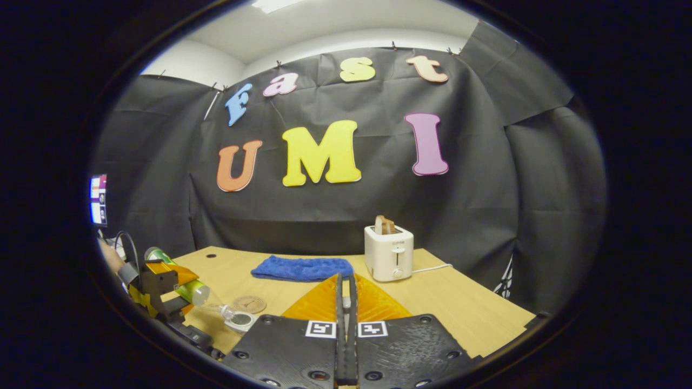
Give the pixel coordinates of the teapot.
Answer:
[240,320]

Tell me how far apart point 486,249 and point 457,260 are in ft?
0.439

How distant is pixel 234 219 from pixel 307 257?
43.5cm

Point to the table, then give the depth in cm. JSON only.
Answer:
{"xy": [459, 303], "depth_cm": 26.2}

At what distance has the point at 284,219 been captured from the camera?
0.716 meters

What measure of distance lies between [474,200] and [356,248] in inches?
20.73

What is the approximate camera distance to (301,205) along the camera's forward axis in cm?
71.6

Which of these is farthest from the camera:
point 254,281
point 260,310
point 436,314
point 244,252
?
point 244,252

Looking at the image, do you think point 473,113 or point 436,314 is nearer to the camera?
point 436,314

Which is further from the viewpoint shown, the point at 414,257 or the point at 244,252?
the point at 244,252

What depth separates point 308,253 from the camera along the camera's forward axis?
0.725 m

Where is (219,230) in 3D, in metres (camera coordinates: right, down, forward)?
(-0.717, 0.208, 0.768)

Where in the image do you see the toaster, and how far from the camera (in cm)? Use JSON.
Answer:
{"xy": [388, 253], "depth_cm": 43.4}

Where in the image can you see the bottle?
(186,286)

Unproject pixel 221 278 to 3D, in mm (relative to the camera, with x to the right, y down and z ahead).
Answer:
(-434, 313, 421)

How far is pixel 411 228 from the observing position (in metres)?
0.664

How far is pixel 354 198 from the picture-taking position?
0.687 meters

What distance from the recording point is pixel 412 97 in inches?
25.08

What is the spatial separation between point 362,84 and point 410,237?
2.761ft

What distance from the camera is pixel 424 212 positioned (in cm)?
63.9

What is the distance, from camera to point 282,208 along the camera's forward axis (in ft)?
2.371
